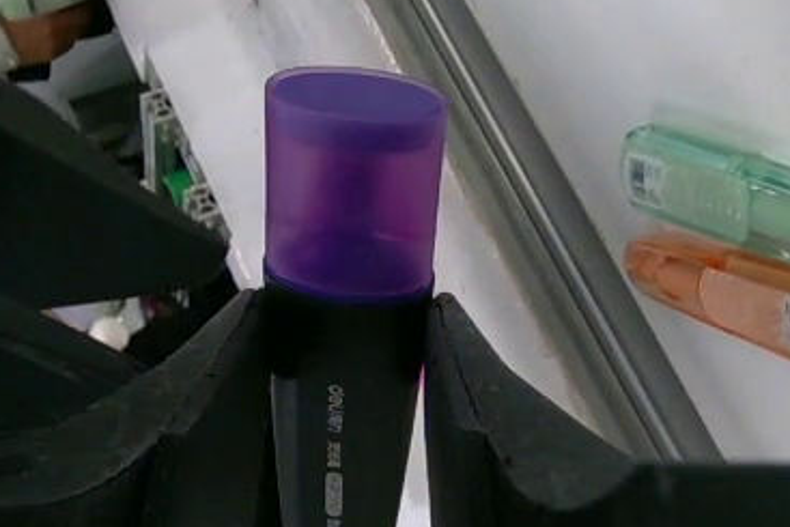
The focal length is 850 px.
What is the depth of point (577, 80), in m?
0.283
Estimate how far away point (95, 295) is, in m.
0.215
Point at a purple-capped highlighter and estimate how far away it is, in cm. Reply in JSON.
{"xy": [354, 136], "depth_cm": 11.5}
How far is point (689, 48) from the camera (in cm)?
23.4
